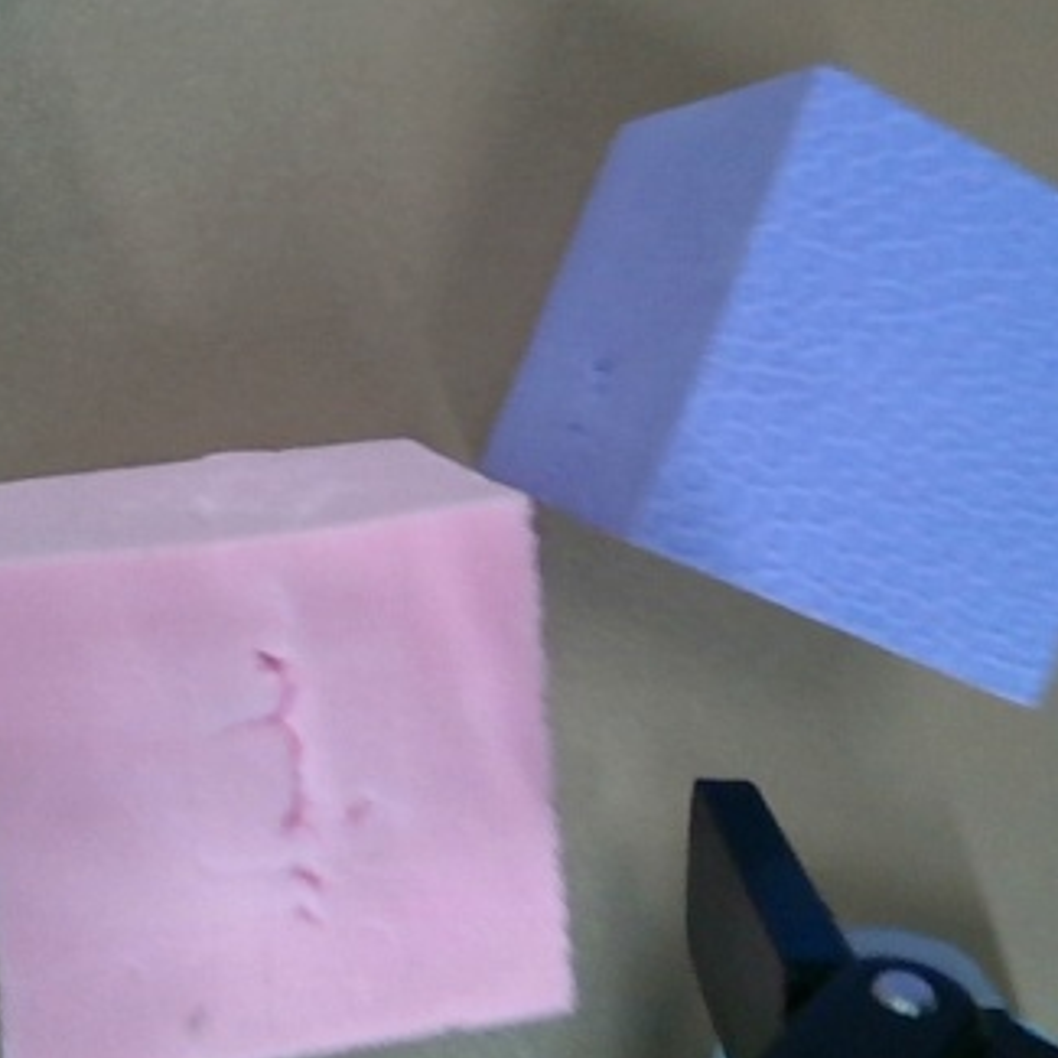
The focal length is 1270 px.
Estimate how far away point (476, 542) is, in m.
0.138
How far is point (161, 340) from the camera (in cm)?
18.8
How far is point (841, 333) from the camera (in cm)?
14.6
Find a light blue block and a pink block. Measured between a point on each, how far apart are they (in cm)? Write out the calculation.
Light blue block: at (851, 366), depth ≈ 14.7 cm
Pink block: at (249, 675), depth ≈ 13.4 cm
Difference across the image ≈ 7.6 cm
Depth difference = 14.7 - 13.4 = 1.3 cm
Straight-line distance = sqrt(difference across the image^2 + depth difference^2) = sqrt(7.6^2 + 1.3^2) = 7.7 cm
